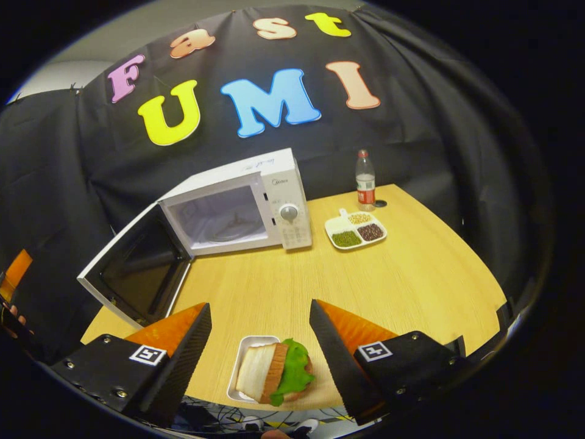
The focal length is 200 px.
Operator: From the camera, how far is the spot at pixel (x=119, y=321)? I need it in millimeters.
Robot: 309mm
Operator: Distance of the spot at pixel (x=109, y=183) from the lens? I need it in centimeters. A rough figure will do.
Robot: 68cm
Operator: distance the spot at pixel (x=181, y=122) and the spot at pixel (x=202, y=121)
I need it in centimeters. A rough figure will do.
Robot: 9cm
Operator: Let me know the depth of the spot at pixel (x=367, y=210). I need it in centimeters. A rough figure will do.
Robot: 63cm
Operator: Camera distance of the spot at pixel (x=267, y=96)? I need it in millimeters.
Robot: 613mm
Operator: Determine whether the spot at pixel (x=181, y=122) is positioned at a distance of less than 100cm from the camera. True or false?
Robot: true
